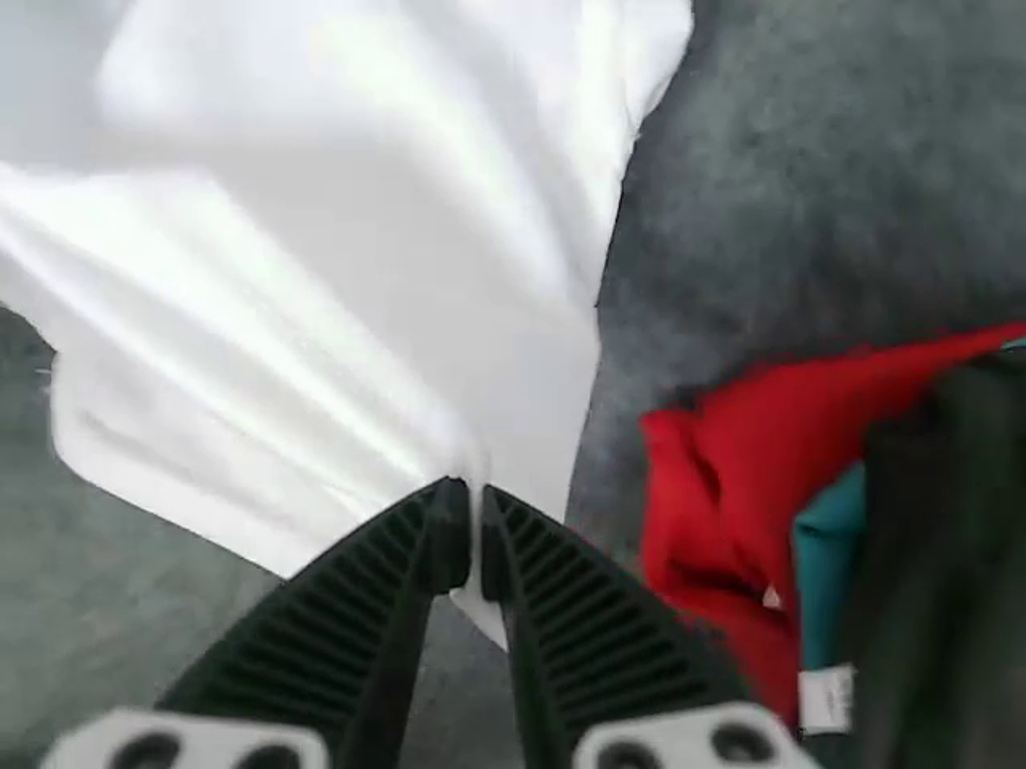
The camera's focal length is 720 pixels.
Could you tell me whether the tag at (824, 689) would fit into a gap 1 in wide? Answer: Yes
